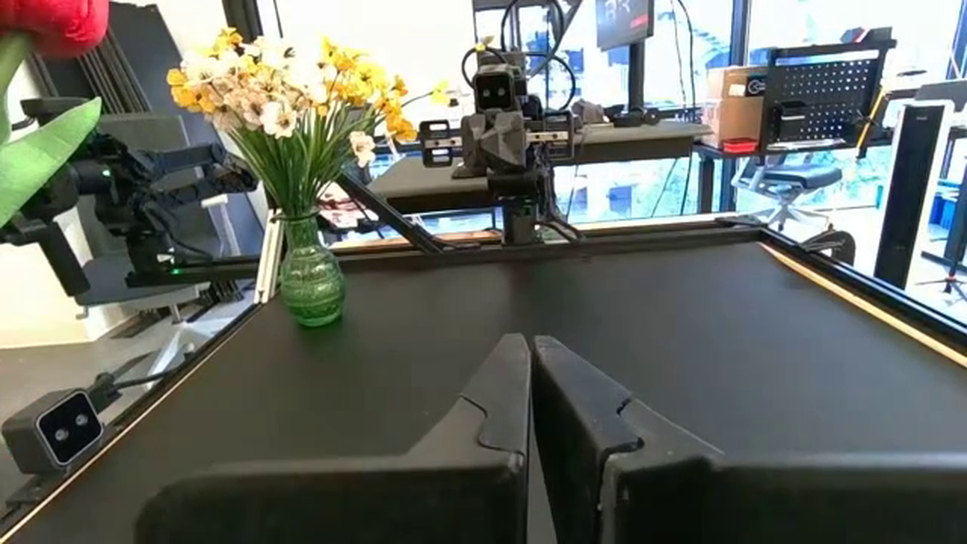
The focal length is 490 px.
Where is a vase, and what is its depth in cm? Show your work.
Location: (310, 277)
Opposite edges: (302, 217), (318, 326)
Apparent size = sqrt((318 - 302)^2 + (326 - 217)^2) = 110 px
Real size ≈ 13.1 cm
Distance from the camera = focal length * real size / apparent size = 490 * 13.1 / 110 = 58.4 cm
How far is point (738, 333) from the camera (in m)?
0.49
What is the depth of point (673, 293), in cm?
59.8
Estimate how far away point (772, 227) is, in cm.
76.3
